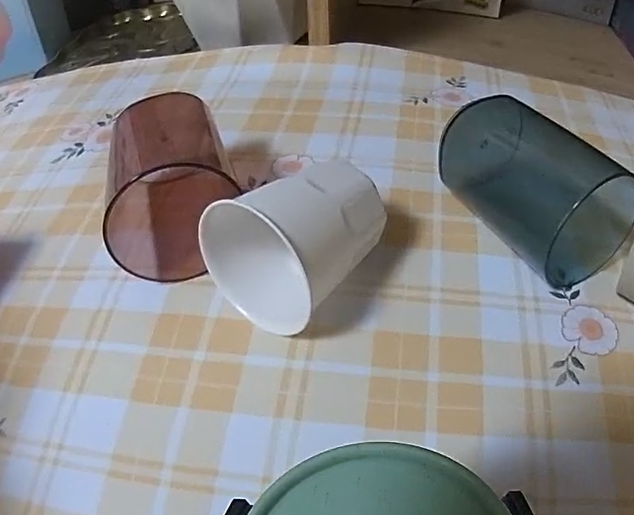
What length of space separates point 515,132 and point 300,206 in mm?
114

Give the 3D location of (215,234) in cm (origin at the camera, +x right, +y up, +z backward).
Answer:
(-4.5, 1.1, -23.1)

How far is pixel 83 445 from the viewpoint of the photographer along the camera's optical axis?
20.1 centimetres

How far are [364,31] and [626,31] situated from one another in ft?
1.096

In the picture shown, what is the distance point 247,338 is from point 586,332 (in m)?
0.159

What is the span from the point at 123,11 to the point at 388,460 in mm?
752

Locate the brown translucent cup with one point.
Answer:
(162, 195)

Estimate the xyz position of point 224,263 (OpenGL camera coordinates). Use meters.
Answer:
(-0.042, -0.002, -0.240)

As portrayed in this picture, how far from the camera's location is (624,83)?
0.473 meters

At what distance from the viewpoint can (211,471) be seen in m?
0.191

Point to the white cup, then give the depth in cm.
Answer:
(290, 242), 19.5 cm

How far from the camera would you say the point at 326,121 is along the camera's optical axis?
14.11 inches

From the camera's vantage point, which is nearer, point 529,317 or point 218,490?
point 218,490

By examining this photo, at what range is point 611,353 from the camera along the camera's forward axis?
0.708 ft

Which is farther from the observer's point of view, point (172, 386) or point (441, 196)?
point (441, 196)

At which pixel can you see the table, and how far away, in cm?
(128, 416), 21.0 cm

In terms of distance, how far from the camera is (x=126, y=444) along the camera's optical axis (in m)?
0.201

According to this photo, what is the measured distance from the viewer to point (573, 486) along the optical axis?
0.570 feet

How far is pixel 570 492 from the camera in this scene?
0.172m
